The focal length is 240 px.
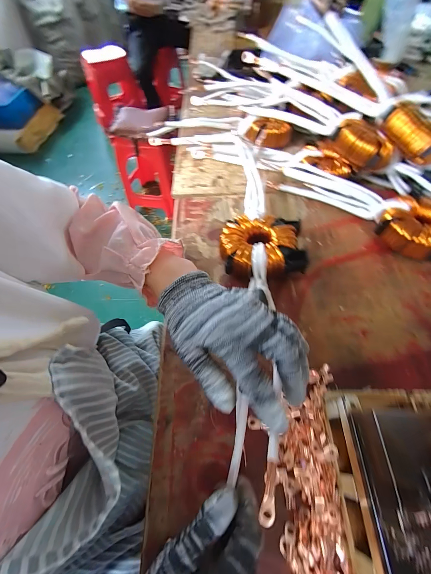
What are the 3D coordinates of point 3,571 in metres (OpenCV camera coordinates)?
(-0.118, 0.159, 0.130)

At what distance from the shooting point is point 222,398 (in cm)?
17.8

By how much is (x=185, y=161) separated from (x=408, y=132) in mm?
445

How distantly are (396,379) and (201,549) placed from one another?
0.288 meters

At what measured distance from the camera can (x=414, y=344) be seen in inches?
12.86

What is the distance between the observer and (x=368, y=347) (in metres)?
0.328

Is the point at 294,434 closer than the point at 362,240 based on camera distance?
Yes

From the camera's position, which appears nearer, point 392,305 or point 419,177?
point 392,305

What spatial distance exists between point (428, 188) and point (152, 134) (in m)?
0.630

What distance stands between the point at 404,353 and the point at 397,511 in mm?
215

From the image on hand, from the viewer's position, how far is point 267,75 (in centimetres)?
61.1

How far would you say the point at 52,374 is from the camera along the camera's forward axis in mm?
169

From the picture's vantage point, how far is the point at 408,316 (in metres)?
0.352

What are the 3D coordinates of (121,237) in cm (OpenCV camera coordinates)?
(-9.7, -5.0, 25.5)

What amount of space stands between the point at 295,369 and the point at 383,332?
23.9 centimetres

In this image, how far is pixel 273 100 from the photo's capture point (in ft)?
2.021

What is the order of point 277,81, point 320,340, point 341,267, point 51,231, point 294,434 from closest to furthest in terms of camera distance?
point 51,231 → point 294,434 → point 320,340 → point 341,267 → point 277,81

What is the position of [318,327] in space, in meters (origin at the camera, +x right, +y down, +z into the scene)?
(0.151, 0.061, 0.349)

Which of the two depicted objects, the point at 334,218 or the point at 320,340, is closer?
the point at 320,340

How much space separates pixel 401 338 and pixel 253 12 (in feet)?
4.780

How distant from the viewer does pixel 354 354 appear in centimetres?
32.3

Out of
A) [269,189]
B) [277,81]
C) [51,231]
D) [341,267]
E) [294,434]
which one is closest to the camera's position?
[51,231]

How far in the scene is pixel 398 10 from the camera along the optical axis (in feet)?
2.866
